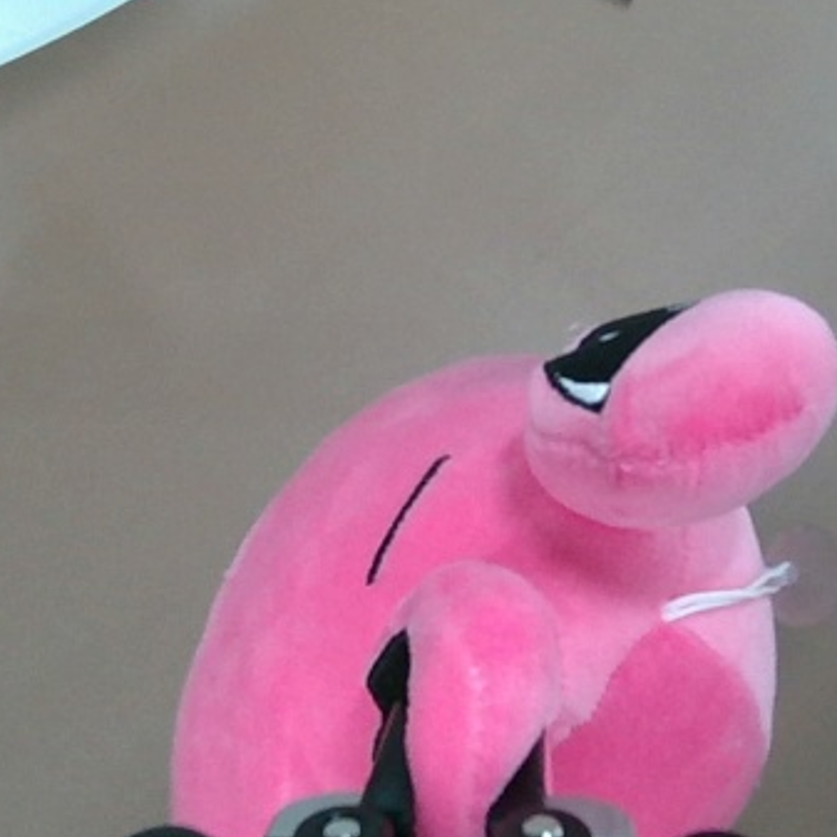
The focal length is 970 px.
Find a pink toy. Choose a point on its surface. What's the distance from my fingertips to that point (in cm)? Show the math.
Where the fingertips would meet: pixel (468, 802), depth: about 16.4 cm
Pink toy: pixel (517, 512), depth: about 23.1 cm
Forward = object depth - fingertip depth = 23.1 - 16.4 = 6.7 cm
Right of the fingertips: about 0.8 cm
Down from the fingertips: about -4.4 cm
Straight-line distance = sqrt(forward^2 + right^2 + down^2) = sqrt(6.7^2 + 0.8^2 + (-4.4)^2) = 8.1 cm
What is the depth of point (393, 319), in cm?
60.8
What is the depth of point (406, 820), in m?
0.129
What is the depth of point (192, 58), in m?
0.661
